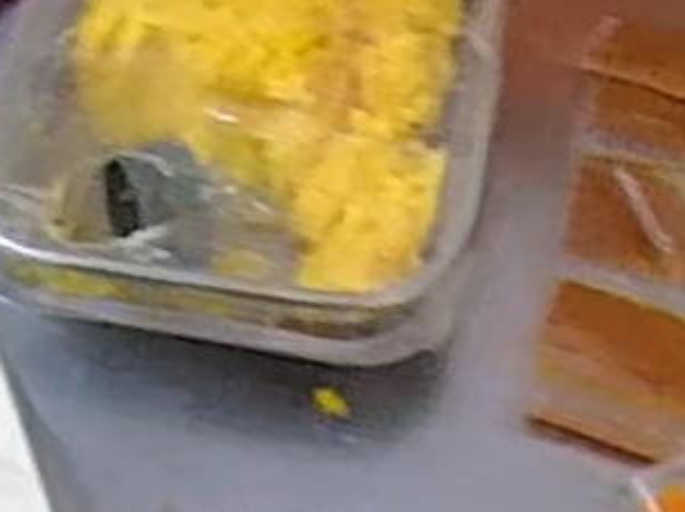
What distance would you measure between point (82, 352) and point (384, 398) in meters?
0.124

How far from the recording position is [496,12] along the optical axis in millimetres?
597

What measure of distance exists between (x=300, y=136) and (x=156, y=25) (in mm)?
84

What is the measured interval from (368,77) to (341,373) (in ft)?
0.449

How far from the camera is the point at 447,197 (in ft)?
1.850

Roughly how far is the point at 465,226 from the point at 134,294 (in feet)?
0.453

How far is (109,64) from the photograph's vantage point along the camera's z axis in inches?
24.03

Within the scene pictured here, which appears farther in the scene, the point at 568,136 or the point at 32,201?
the point at 568,136

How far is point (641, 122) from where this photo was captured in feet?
2.069

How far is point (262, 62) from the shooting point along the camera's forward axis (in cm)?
59.3

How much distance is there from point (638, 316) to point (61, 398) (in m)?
0.240

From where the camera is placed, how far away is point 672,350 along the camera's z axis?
1.852 feet

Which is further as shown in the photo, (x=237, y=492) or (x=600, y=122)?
(x=600, y=122)

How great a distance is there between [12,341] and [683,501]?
264 millimetres

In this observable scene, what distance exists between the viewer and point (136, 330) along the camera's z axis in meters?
0.554

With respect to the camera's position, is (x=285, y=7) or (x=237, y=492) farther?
(x=285, y=7)

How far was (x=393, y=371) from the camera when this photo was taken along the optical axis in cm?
56.2

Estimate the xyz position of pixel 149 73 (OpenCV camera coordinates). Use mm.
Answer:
(-86, -82, 603)

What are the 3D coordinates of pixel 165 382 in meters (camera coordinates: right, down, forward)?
(-0.072, 0.051, 0.549)

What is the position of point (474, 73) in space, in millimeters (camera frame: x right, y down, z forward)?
(56, -77, 578)

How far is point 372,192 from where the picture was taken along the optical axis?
22.71 inches
